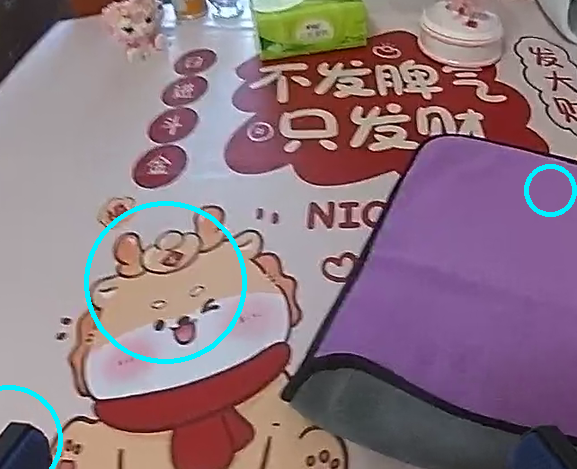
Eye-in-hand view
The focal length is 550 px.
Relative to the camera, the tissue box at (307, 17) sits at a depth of 24.8in.
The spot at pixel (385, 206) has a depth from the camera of 18.7in.
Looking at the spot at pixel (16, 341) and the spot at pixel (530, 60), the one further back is the spot at pixel (530, 60).
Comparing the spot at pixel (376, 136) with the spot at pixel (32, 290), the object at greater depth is the spot at pixel (376, 136).
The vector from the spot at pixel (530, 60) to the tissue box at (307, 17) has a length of 11.2in.
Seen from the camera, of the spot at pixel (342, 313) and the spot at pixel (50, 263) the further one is the spot at pixel (50, 263).
